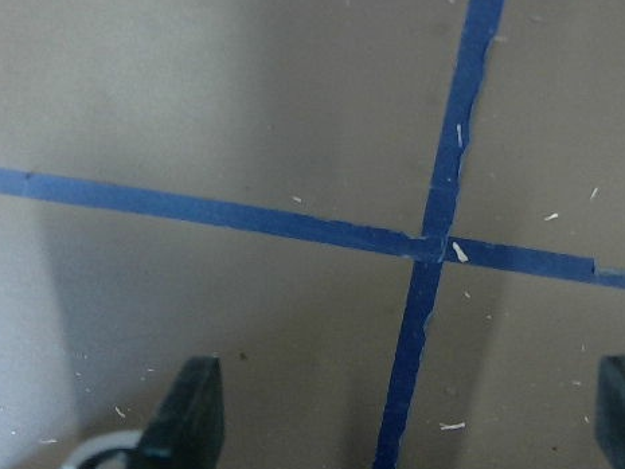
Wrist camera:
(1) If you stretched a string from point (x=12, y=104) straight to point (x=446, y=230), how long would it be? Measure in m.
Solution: roughly 0.149 metres
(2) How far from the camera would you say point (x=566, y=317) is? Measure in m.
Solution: Roughly 0.216 metres from the viewpoint.
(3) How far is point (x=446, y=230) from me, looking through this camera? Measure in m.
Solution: Its depth is about 0.208 metres.
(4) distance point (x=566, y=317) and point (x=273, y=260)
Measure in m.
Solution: Roughly 0.105 metres.
